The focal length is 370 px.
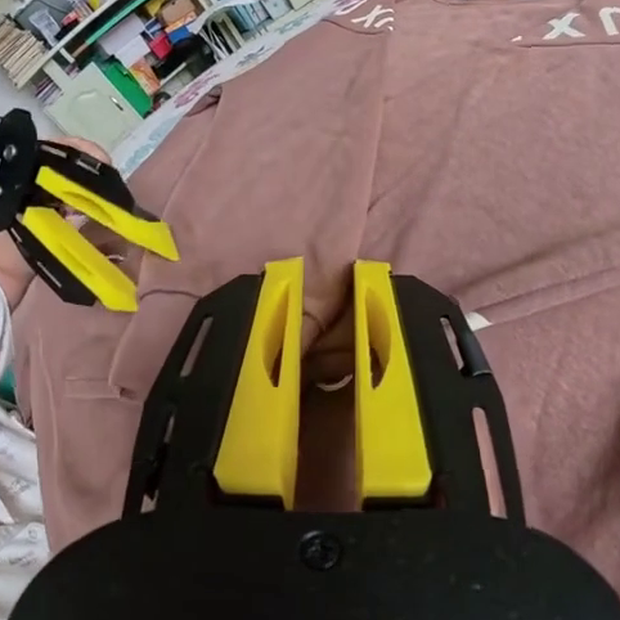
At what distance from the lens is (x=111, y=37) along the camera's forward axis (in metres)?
2.004

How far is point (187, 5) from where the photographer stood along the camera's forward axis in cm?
197.4

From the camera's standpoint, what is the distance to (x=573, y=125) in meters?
0.185

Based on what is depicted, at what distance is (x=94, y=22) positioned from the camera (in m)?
1.765

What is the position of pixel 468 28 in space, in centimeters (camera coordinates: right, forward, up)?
(17.6, 30.8, 31.1)

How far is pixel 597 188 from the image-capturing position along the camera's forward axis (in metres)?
0.159

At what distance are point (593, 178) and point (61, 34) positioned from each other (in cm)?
299.1

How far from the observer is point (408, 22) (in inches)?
14.61

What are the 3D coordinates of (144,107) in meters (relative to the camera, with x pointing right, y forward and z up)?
(-1.268, 2.332, 1.488)

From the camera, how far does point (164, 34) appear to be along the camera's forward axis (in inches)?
85.76

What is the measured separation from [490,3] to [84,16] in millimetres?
2745

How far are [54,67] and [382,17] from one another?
8.393ft

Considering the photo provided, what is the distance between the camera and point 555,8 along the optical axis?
26.0 centimetres

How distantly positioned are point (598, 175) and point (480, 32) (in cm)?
25.7

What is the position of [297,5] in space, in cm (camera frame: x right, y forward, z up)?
(-12.4, 221.4, 232.6)

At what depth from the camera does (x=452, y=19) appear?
33.5 cm
